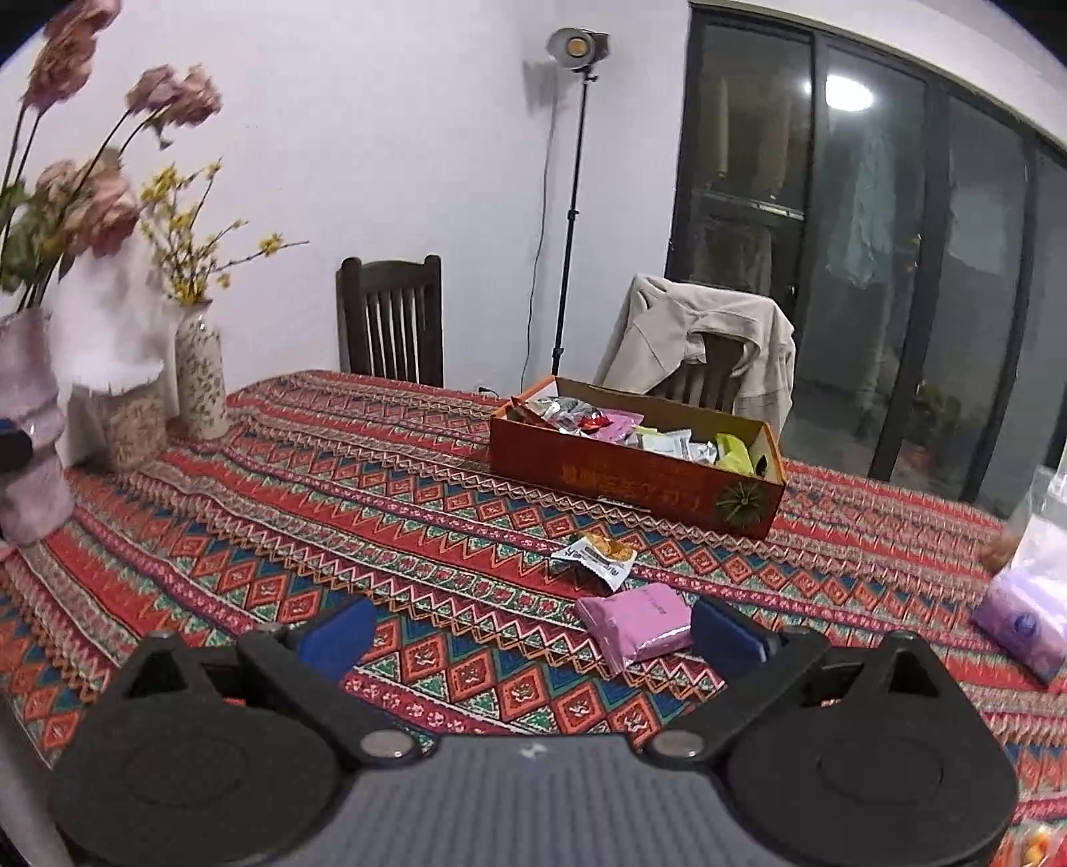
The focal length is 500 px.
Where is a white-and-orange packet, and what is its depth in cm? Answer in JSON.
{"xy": [601, 557], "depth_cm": 40.9}
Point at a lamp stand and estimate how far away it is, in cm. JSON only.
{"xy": [569, 236], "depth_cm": 174.5}
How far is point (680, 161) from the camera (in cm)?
163.9
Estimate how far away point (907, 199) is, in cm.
140.2
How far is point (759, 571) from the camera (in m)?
0.434
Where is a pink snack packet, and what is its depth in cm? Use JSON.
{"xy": [634, 624], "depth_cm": 33.0}
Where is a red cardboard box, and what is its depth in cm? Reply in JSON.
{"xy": [627, 484], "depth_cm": 52.1}
